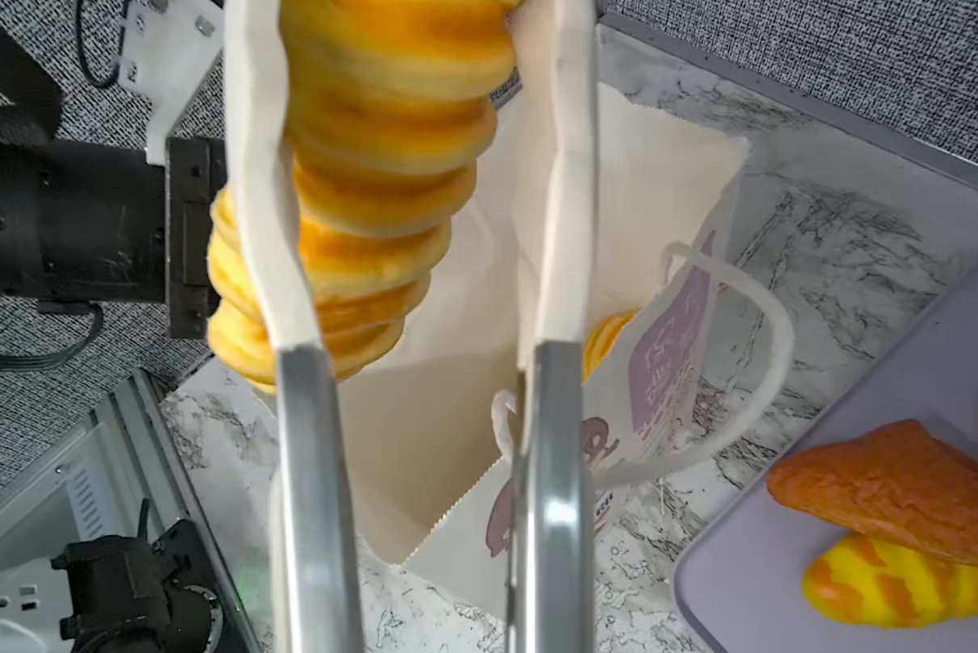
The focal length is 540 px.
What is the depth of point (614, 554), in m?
0.42
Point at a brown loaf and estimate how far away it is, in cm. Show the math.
Location: (897, 486)
Opposite edges: (914, 548), (950, 446)
Apparent span = sqrt((950 - 914)**2 + (548 - 446)**2) = 108 px
True span ~ 6.4 cm
Depth = focal length * true span / apparent span = 540 * 6.4 / 108 = 32.0 cm
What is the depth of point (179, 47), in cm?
19.8
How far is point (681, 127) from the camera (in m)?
0.24
